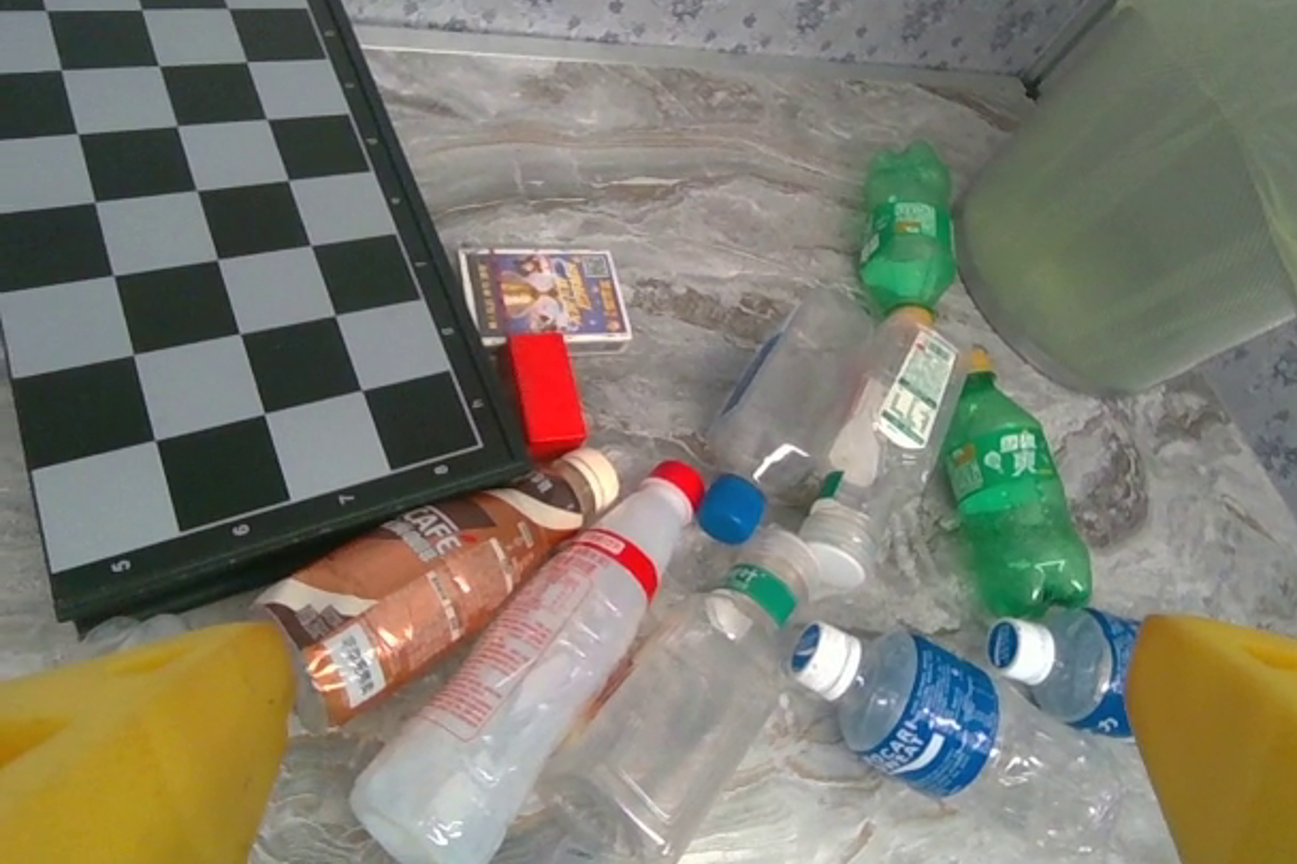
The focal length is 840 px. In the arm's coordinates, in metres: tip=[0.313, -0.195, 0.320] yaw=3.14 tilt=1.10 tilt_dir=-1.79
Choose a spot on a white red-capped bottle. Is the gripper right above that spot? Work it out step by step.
White red-capped bottle: pixel (442, 790)
Where the gripper would land: (424, 839)
Error right in the picture ~ 0.003 m
Error up in the picture ~ 0.015 m
Picture right, in the arm's axes = (cos(yaw), sin(yaw)) = (cos(3.14), sin(3.14)) = (-1.000, 0.002)
Picture up, in the arm's axes = (-sin(yaw), cos(yaw)) = (-0.002, -1.000)
Move = error right * picture right + error up * picture up = 0.003 * (-1.000, 0.002) + 0.015 * (-0.002, -1.000) = (-0.003, -0.015) m
New position = tip + move = (0.313, -0.195) + (-0.003, -0.015) = (0.310, -0.210) m
Length of the move = sqrt((-0.003)**2 + (-0.015)**2) = 0.015 m
Lined up (within 0.02 m)? 0.015 < 0.02, so yes
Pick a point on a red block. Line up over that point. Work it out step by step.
Red block: pixel (538, 363)
Where the gripper would land: (424, 839)
Error right in the picture ~ 0.022 m
Error up in the picture ~ 0.211 m
Picture right, in the arm's axes = (cos(yaw), sin(yaw)) = (cos(3.14), sin(3.14)) = (-1.000, 0.002)
Picture up, in the arm's axes = (-sin(yaw), cos(yaw)) = (-0.002, -1.000)
Move = error right * picture right + error up * picture up = 0.022 * (-1.000, 0.002) + 0.211 * (-0.002, -1.000) = (-0.022, -0.211) m
New position = tip + move = (0.313, -0.195) + (-0.022, -0.211) = (0.291, -0.406) m
Length of the move = sqrt((-0.022)**2 + (-0.211)**2) = 0.212 m
Lined up already (within 0.02 m)? 0.212 >= 0.02, so no
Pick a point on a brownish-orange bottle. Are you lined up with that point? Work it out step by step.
Brownish-orange bottle: pixel (376, 609)
Where the gripper would land: (424, 839)
Error right in the picture ~ -0.030 m
Error up in the picture ~ 0.073 m
Picture right, in the arm's axes = (cos(yaw), sin(yaw)) = (cos(3.14), sin(3.14)) = (-1.000, 0.002)
Picture up, in the arm's axes = (-sin(yaw), cos(yaw)) = (-0.002, -1.000)
Move = error right * picture right + error up * picture up = -0.030 * (-1.000, 0.002) + 0.073 * (-0.002, -1.000) = (0.030, -0.073) m
New position = tip + move = (0.313, -0.195) + (0.030, -0.073) = (0.343, -0.268) m
Length of the move = sqrt(0.030**2 + (-0.073)**2) = 0.079 m
Lined up (within 0.02 m)? 0.079 >= 0.02, so no
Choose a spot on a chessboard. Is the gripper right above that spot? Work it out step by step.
Chessboard: pixel (248, 372)
Where the gripper would land: (424, 839)
Error right in the picture ~ -0.101 m
Error up in the picture ~ 0.169 m
Picture right, in the arm's axes = (cos(yaw), sin(yaw)) = (cos(3.14), sin(3.14)) = (-1.000, 0.002)
Picture up, in the arm's axes = (-sin(yaw), cos(yaw)) = (-0.002, -1.000)
Move = error right * picture right + error up * picture up = -0.101 * (-1.000, 0.002) + 0.169 * (-0.002, -1.000) = (0.101, -0.169) m
New position = tip + move = (0.313, -0.195) + (0.101, -0.169) = (0.414, -0.364) m
Length of the move = sqrt(0.101**2 + (-0.169)**2) = 0.197 m
Lined up (within 0.02 m)? 0.197 >= 0.02, so no
